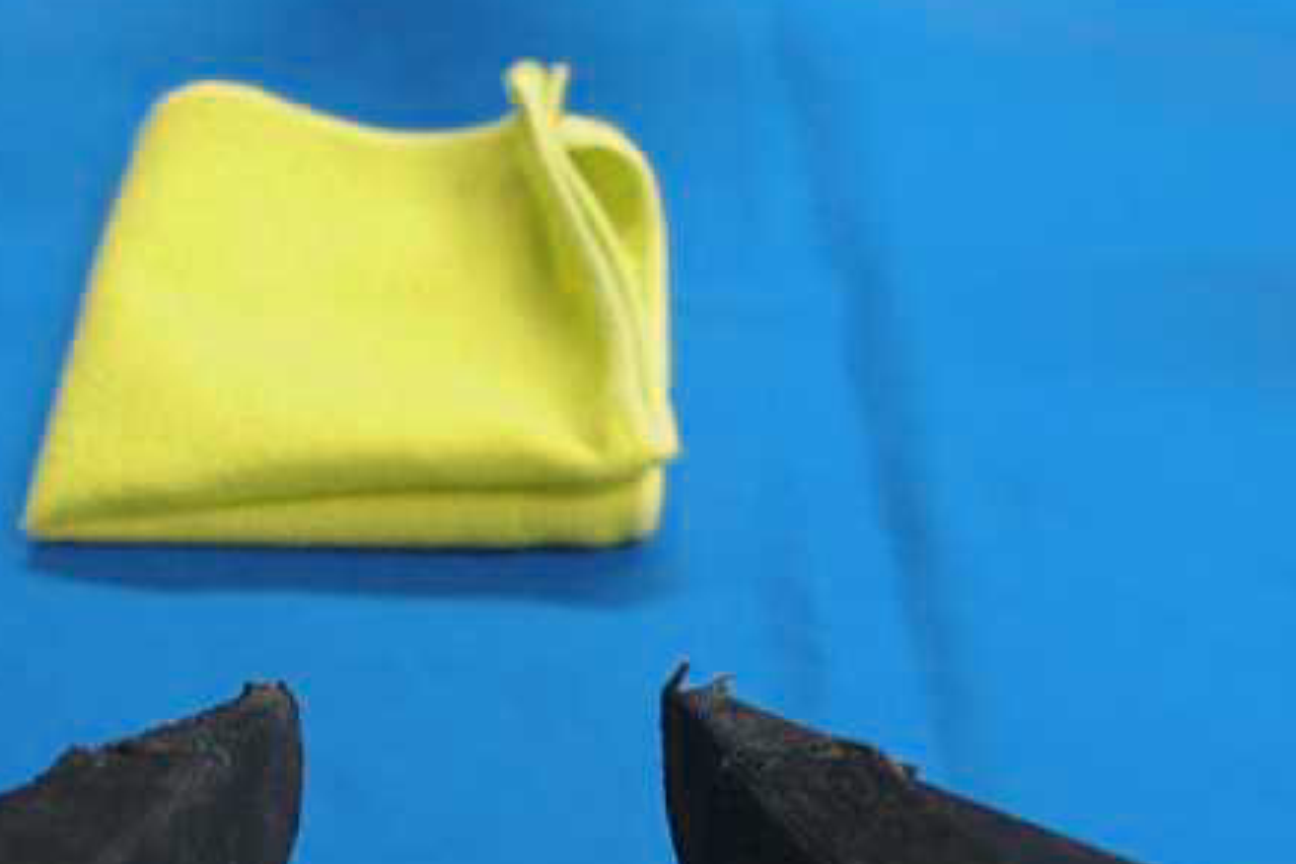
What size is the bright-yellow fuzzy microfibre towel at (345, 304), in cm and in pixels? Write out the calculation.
Actual size ~ 13.5 cm
Edge pixels: (84, 304), (664, 304)
Size in the image = 664 - 84 = 580 px
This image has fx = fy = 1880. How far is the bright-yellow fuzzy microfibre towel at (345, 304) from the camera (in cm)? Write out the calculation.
Depth = focal length * actual size / size in the image = 1880 * 13.5 / 580 = 43.8 cm
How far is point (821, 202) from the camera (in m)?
0.50
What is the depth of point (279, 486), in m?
0.41
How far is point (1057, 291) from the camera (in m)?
0.47
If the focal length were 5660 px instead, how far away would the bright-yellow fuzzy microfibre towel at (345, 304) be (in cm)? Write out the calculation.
Depth = focal length * actual size / size in the image = 5660 * 13.5 / 580 = 131.7 cm
